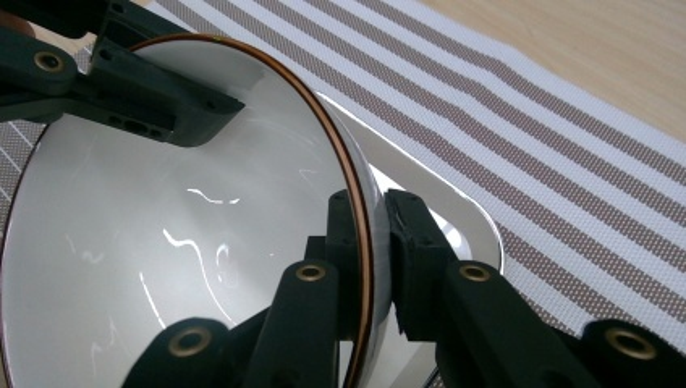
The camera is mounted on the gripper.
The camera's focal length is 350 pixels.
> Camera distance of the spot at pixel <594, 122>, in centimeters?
around 20.2 centimetres
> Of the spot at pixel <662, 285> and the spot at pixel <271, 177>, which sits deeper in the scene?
the spot at pixel <662, 285>
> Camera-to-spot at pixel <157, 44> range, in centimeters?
around 8.8 centimetres
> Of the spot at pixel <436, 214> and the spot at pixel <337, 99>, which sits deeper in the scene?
the spot at pixel <337, 99>
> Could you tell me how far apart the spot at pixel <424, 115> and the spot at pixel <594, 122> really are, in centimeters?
around 9.8 centimetres
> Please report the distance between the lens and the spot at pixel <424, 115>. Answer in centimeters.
around 20.6 centimetres
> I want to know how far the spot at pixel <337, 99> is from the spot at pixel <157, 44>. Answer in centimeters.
around 13.4 centimetres
